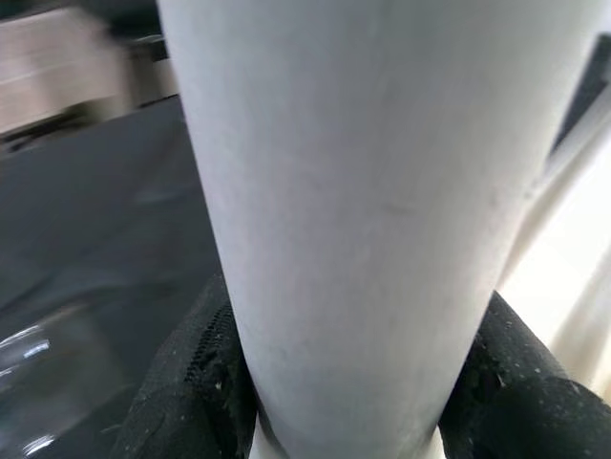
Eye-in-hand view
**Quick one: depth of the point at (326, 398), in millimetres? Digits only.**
56

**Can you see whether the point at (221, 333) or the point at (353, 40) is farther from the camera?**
point at (221, 333)

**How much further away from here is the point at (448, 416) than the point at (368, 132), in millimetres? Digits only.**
21

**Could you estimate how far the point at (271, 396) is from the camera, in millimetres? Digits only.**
62

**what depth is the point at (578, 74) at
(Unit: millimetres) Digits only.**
47

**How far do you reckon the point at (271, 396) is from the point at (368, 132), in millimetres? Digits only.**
44

